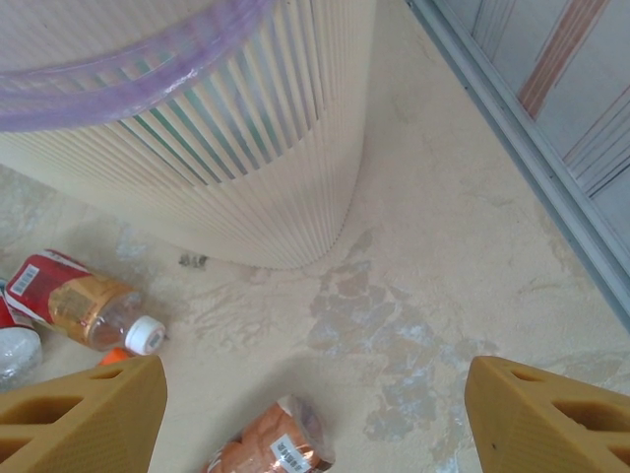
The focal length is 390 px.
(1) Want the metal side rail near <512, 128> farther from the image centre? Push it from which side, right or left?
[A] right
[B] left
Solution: B
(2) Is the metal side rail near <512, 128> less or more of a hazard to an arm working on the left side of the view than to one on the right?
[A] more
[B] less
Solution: B
